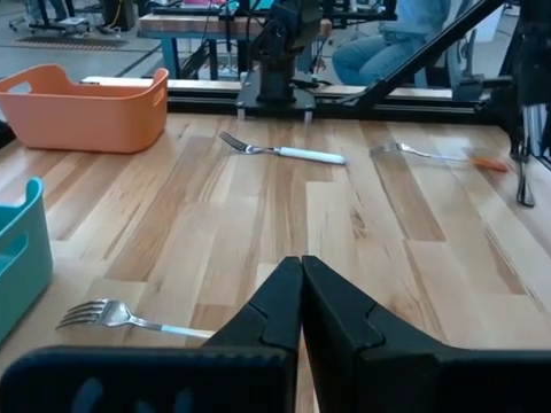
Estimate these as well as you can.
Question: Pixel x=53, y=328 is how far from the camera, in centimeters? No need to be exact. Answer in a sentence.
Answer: The depth of pixel x=53, y=328 is 26 centimeters.

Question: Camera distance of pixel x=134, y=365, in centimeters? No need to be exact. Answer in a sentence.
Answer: Looking through the camera, pixel x=134, y=365 is about 3 centimeters away.

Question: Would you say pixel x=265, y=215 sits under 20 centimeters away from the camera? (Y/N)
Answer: N

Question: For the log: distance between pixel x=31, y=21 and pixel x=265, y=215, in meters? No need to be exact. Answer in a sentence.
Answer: The distance separating pixel x=31, y=21 and pixel x=265, y=215 is roughly 5.85 meters.

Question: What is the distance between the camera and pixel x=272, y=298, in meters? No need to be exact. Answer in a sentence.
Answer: Looking through the camera, pixel x=272, y=298 is about 0.08 meters away.

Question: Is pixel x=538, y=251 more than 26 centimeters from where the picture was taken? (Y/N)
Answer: Y

